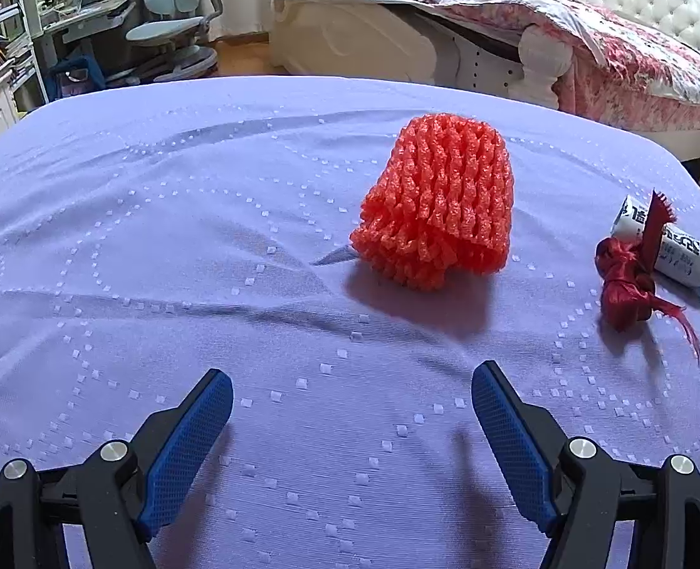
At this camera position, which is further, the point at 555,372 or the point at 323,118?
the point at 323,118

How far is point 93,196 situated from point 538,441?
25.4 cm

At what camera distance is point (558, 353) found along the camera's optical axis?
141mm

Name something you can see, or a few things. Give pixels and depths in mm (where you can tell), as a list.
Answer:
- knotted dark red ribbon (626, 285): 144 mm
- white printed wrapper (677, 253): 156 mm
- lavender tablecloth (96, 259): 165 mm
- orange foam net sleeve (437, 201)
- desk chair (176, 15): 1688 mm

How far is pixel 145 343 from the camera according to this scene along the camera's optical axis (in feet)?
0.453

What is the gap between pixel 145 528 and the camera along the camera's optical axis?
5.6 centimetres

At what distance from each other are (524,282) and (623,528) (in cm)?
11.8

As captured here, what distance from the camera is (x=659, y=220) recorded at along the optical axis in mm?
142

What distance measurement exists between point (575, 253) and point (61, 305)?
0.856ft

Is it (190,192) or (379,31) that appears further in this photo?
(379,31)

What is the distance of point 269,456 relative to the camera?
11.4cm

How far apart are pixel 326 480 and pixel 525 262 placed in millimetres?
134

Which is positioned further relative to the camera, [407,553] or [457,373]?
[457,373]

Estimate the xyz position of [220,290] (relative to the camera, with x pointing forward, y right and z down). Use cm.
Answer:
(15.7, -5.5, 0.3)

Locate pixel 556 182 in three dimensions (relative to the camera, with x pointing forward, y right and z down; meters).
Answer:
(0.222, 0.136, -0.066)

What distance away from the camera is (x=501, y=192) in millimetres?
135

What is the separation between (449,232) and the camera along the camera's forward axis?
13.2 cm

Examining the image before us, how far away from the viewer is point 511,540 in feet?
0.312
